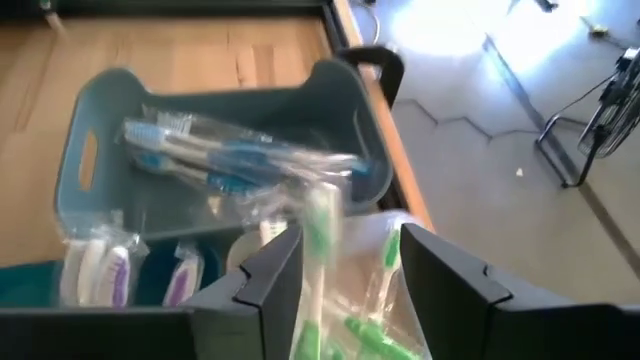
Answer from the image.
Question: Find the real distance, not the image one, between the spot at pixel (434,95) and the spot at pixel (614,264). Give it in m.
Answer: 1.06

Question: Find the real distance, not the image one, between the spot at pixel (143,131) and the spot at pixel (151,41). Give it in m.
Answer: 0.19

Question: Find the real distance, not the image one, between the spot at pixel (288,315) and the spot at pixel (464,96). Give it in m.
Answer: 1.86

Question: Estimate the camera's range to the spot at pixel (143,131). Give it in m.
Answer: 0.25

